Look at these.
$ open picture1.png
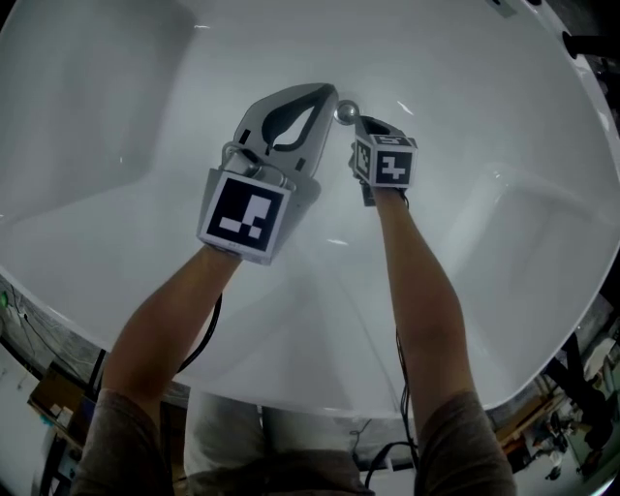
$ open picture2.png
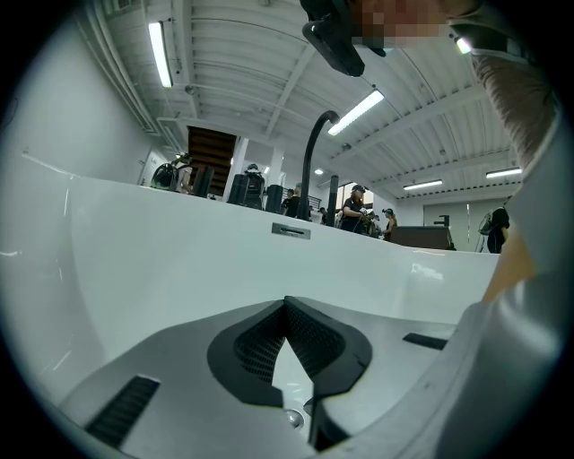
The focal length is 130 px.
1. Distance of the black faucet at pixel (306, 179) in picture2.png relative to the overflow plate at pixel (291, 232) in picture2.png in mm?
about 187 mm
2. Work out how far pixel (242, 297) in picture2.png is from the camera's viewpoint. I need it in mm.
about 296 mm
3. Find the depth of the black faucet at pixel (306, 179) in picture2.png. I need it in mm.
about 417 mm
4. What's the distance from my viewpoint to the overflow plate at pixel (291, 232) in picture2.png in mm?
about 350 mm
